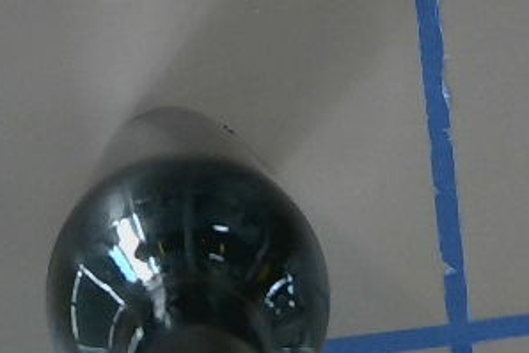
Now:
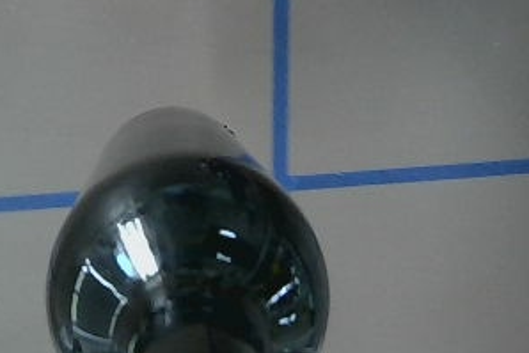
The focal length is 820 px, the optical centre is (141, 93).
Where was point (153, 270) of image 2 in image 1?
moved
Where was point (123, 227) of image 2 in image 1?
moved
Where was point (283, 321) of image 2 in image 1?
moved
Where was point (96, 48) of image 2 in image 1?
out of view
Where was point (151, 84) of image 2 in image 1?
out of view
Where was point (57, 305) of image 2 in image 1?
moved
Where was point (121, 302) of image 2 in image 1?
moved
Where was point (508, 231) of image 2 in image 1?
out of view
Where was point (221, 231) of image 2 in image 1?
moved
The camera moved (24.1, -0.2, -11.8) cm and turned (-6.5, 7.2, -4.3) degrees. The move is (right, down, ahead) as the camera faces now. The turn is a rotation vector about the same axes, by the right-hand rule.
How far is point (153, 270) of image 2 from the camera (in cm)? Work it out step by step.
In image 1: it moved, so can't triangulate
Estimated depth ≈ 18.4 cm
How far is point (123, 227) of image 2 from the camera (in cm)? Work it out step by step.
In image 1: it moved, so can't triangulate
Estimated depth ≈ 19.5 cm
